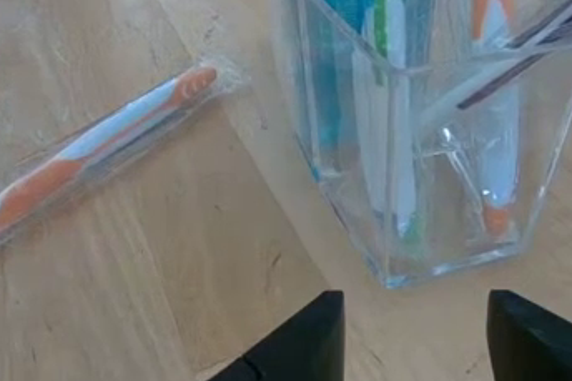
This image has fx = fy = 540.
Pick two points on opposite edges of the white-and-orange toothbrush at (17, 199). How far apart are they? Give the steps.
Physical span ≈ 1.4 cm
Edges: (9, 185), (30, 218)
Span in pixels = √((30 − 9)² + (218 − 185)²) = 39 px
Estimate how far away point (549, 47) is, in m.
0.127
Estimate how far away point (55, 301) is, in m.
0.170
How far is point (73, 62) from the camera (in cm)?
27.0
